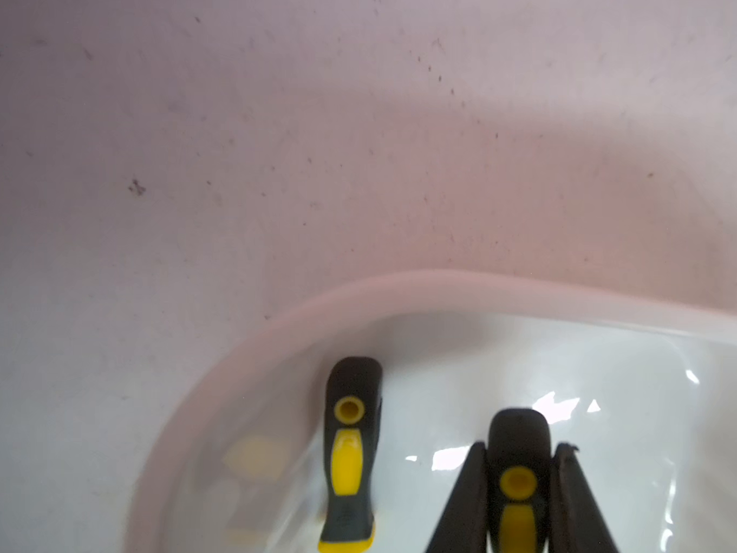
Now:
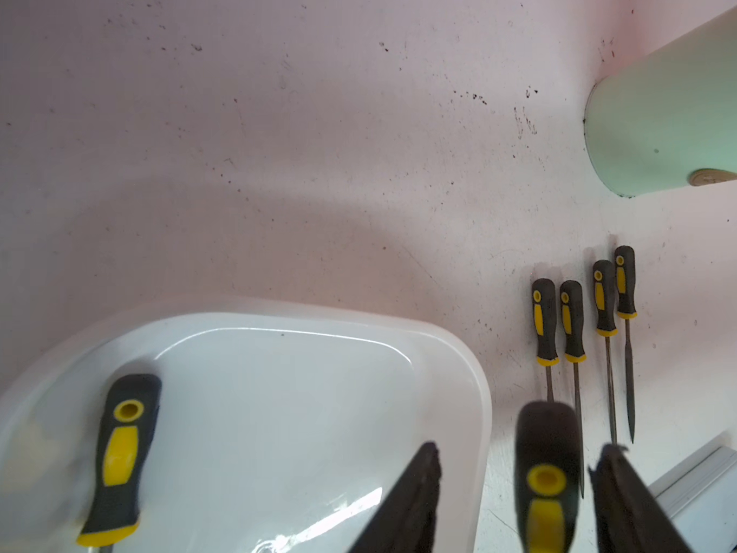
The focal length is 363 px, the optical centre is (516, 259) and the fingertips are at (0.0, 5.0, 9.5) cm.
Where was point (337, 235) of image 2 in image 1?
[583, 158]
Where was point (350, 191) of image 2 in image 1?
[602, 79]
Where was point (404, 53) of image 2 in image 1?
out of view
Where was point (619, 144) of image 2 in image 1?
out of view
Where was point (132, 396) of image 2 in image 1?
[351, 393]
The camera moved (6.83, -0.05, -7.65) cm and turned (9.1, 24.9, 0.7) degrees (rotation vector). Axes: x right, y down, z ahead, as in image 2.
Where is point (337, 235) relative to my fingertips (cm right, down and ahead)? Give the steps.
Match in image 1: (583, 158)
Lens distortion: small
With the camera's turn undone = (583, 158) rotated by (-9.1, -24.9, -0.7) degrees = (422, 218)
Shift in x = 422 - 337 = 85 px
Pixels from centre = 422 - 516 = -94 px
Depth = (focal length * move right - pixels from centre * move ahead) / shift = (363 * 6.83 - (-94) * (-7.65)) / 85 = (2479.29 - 719.1) / 85 = 1760.19 / 85 = 20.7 cm
Right of the camera ~ -10.3 cm
Down from the camera ~ -1.2 cm
Offset = (right, down, depth) - fingertips = (-10.3, -1.2, 20.7) - (0.0, 5.0, 9.5) = (-10.3, -6.2, 11.2) cm
Would the fingertips close on that exact spot? no
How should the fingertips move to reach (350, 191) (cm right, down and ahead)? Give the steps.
Match in image 1: (602, 79)
Lens distortion: small
With the camera's turn undone = (602, 79) rotated by (-9.1, -24.9, -0.7) degrees = (439, 147)
Shift in x = 439 - 350 = 89 px
Pixels from centre = 439 - 516 = -77 px
Depth = (focal length * move right - pixels from centre * move ahead) / shift = (363 * 6.83 - (-77) * (-7.65)) / 89 = (2479.29 - 589.05) / 89 = 1890.24 / 89 = 21.2 cm
Right of the camera ~ -9.7 cm
Down from the camera ~ -3.7 cm
Offset = (right, down, depth) - fingertips = (-9.7, -3.7, 21.2) - (0.0, 5.0, 9.5) = (-9.7, -8.7, 11.7) cm
Would the fingertips close on that exact spot? no
